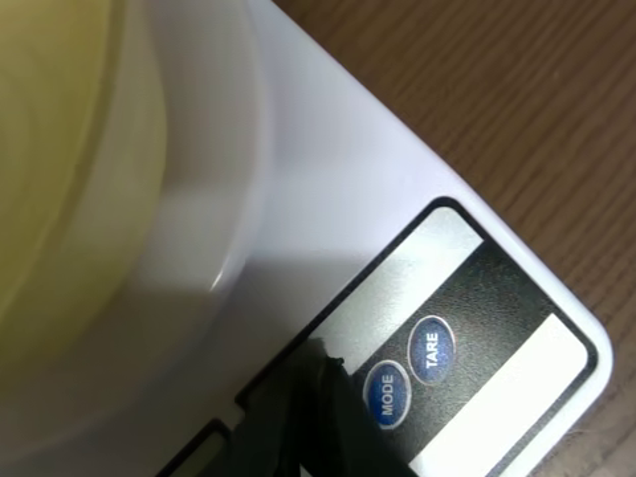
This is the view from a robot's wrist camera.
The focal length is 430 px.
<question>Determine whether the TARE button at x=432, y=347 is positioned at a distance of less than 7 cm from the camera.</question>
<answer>no</answer>
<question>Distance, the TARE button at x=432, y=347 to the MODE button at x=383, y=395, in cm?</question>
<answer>about 1.6 cm</answer>
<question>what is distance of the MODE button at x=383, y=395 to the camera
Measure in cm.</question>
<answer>about 9.7 cm</answer>
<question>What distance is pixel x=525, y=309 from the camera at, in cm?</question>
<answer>about 10.1 cm</answer>
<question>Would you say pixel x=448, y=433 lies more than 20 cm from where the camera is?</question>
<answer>no</answer>
